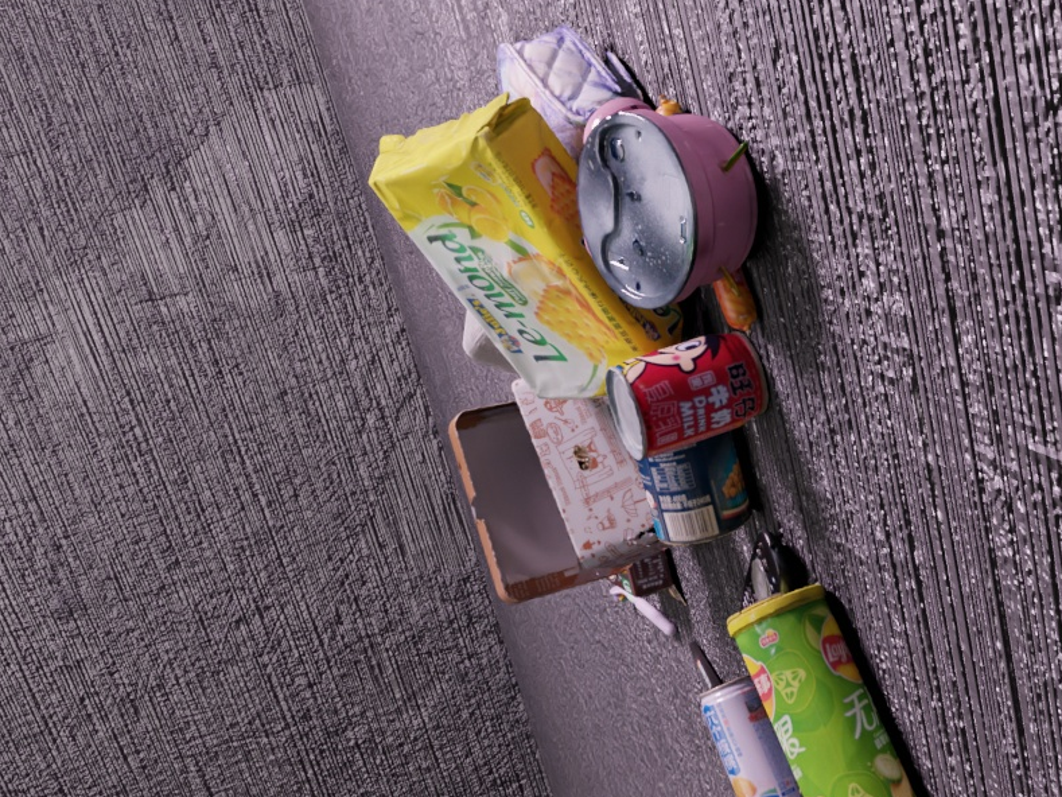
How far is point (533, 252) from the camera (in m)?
0.858
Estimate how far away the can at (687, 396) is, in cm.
82.7
